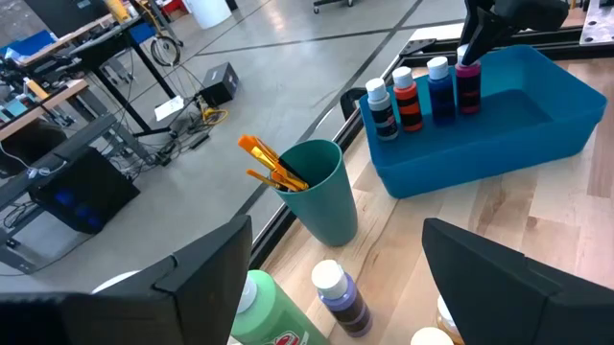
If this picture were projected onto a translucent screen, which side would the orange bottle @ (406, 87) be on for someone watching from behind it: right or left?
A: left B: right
A
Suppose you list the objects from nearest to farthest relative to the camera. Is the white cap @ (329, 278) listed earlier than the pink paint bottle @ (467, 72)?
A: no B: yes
B
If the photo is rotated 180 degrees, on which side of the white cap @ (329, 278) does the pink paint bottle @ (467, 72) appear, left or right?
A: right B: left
B
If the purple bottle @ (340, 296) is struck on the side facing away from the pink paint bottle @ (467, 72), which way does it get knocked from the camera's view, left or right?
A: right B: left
A
